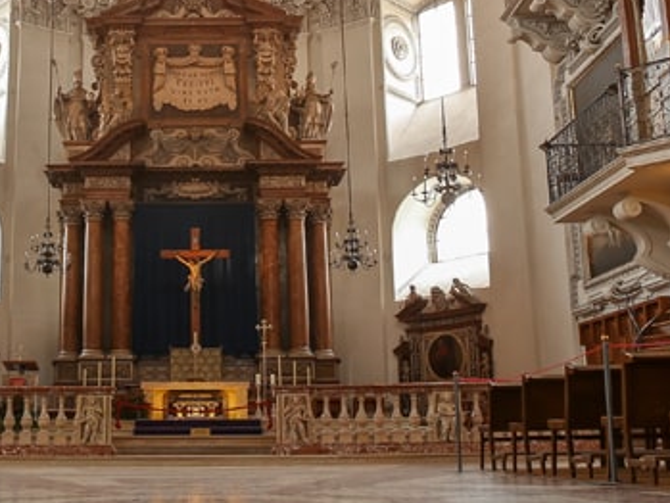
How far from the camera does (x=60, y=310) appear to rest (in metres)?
18.1

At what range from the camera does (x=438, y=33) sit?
66.9 feet

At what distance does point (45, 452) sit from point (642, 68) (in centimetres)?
690

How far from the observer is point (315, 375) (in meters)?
17.1

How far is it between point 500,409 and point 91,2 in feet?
46.1

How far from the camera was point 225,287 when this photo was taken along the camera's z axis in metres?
18.1

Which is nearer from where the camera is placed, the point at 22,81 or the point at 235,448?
the point at 235,448

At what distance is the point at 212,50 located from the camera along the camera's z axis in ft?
60.5

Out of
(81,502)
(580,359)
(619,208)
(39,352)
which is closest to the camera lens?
(81,502)

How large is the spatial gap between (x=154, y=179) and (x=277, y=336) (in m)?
3.44

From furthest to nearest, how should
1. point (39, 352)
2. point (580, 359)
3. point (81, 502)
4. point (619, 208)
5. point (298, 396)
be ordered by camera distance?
point (39, 352), point (580, 359), point (298, 396), point (619, 208), point (81, 502)

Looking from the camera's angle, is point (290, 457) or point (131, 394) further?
point (131, 394)

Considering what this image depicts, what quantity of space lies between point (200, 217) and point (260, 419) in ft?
16.7

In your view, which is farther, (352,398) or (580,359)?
(580,359)

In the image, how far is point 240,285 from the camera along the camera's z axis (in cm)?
1818

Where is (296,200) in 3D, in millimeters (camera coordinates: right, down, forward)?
(-655, -840, 18060)

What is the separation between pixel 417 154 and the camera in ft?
63.4

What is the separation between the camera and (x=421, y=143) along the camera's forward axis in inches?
765

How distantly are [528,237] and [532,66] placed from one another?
8.23 ft

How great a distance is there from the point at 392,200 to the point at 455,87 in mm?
2366

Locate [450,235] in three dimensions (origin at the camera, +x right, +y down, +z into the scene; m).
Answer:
(1.96, -0.29, 19.37)

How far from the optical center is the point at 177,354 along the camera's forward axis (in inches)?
670

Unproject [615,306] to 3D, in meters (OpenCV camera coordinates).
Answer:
(3.40, 0.67, 13.90)
